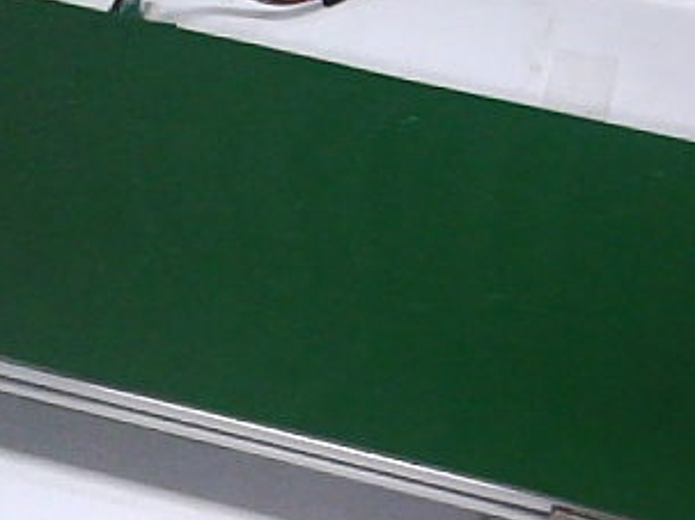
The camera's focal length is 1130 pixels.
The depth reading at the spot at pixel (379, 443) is 33.3 centimeters.
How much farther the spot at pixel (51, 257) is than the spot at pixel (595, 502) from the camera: 6.0 centimeters.
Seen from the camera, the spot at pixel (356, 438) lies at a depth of 33.4 centimeters.
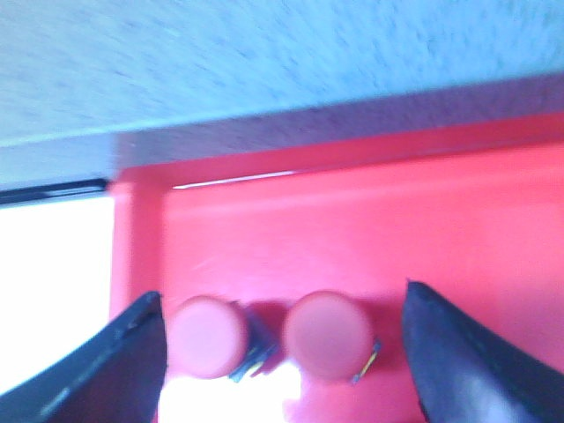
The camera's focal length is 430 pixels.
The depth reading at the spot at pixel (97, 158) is 24.9 centimeters.
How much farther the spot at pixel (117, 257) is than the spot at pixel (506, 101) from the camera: 5.5 centimeters.
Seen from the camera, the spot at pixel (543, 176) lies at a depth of 26.6 centimeters.
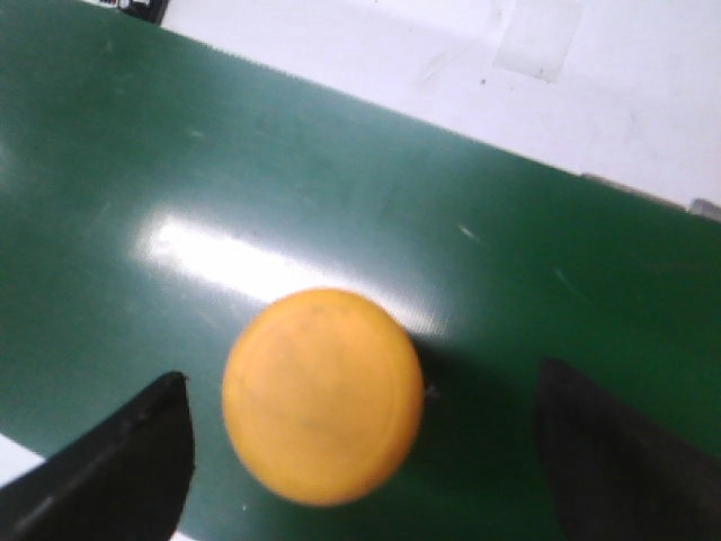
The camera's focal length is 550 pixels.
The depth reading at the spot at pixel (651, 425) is 8.6 centimeters.
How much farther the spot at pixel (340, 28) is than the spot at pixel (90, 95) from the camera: 7.3 centimeters.
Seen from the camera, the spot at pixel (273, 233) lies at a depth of 18.6 centimeters.
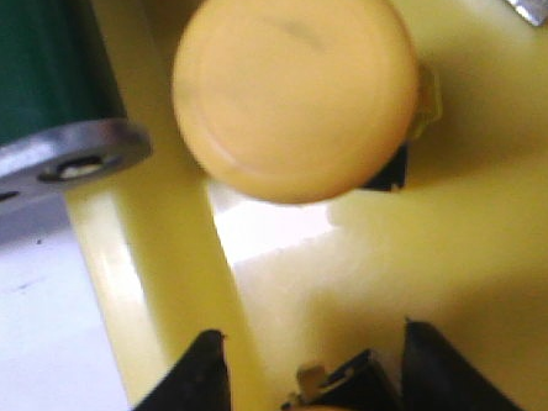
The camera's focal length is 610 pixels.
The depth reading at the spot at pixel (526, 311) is 15.5 centimeters.
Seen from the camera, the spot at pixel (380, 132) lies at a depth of 8.9 centimeters.
